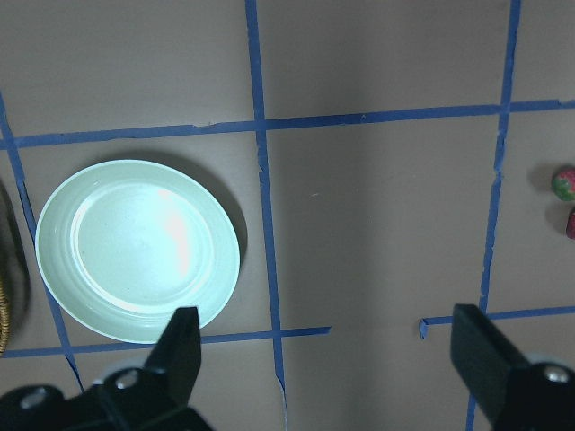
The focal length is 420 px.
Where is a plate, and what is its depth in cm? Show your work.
Pixel: (137, 242)
Edges: (44, 280), (228, 219)
Span in the image = √((228 - 44)² + (280 - 219)²) = 194 px
Real span ≈ 19.4 cm
Depth = focal length × real span / span in the image = 420 × 19.4 / 194 = 42.0 cm
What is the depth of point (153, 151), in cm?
40.5
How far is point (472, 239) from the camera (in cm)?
45.2
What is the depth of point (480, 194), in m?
0.43
